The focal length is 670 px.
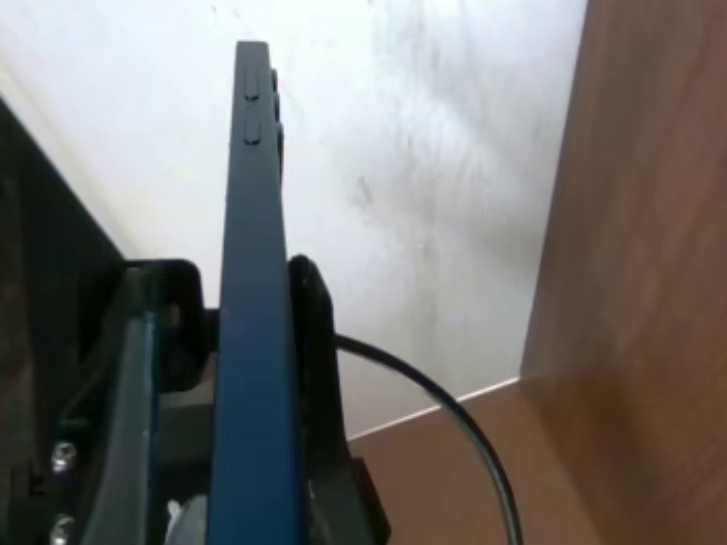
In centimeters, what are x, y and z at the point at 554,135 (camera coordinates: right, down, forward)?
(15.8, -11.5, 59.6)

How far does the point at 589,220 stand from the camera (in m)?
0.592

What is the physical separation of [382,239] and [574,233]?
0.170m

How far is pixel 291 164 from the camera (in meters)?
0.522

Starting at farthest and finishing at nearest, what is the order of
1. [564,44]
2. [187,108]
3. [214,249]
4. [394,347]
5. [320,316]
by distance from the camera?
[394,347] > [214,249] > [564,44] > [187,108] > [320,316]

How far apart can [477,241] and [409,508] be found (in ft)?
1.368

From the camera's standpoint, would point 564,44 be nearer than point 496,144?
Yes

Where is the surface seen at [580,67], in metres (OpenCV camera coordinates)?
(0.155, -0.149, 0.516)

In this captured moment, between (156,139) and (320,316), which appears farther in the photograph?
(156,139)

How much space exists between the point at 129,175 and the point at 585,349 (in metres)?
0.476

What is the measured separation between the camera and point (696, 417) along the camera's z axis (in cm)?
52.8

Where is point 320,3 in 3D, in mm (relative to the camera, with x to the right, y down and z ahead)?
(-28, -166, 416)

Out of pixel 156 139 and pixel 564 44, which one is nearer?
pixel 156 139

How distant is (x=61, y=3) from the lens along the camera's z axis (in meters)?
0.356

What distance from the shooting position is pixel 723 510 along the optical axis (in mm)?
538

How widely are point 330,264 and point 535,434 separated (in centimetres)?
46.5

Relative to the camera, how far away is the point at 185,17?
391 mm

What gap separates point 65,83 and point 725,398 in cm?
47.7

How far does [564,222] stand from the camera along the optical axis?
0.647m

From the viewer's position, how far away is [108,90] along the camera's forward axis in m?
0.413

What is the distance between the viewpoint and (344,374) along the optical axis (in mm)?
850

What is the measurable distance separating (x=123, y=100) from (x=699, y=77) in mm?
338

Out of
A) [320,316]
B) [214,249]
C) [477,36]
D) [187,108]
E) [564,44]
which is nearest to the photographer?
[320,316]
